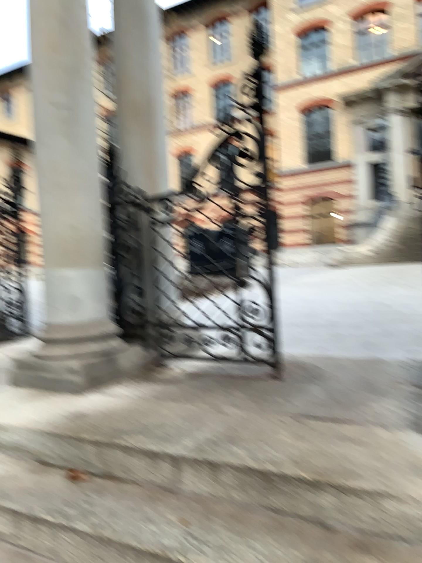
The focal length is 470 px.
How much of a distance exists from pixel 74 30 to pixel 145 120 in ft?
2.54

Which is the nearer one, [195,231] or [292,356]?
[195,231]

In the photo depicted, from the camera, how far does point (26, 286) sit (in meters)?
4.78

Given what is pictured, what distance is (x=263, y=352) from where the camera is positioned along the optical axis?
8.95 feet

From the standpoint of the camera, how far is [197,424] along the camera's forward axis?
6.17 ft

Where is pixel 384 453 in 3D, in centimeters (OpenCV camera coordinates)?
(56, 57, 151)

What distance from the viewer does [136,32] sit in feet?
10.7

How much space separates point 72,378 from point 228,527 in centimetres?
138

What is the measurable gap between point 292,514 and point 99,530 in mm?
590

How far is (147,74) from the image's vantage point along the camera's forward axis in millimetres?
3316

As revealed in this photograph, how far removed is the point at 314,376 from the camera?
8.30 ft

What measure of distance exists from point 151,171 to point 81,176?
72 centimetres

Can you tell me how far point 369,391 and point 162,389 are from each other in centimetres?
102

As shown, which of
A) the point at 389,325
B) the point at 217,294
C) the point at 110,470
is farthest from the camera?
the point at 389,325

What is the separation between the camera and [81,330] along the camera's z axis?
264 cm

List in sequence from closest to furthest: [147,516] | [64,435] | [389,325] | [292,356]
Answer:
1. [147,516]
2. [64,435]
3. [292,356]
4. [389,325]

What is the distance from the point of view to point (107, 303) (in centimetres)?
284

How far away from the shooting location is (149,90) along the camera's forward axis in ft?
10.9

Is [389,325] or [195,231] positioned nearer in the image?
[195,231]

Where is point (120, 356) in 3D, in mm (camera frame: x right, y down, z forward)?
(-553, 502, 2908)

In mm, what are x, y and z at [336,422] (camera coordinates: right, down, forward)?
(489, 569, 1815)

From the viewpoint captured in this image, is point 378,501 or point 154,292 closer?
point 378,501

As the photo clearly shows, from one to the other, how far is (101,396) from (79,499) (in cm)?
78
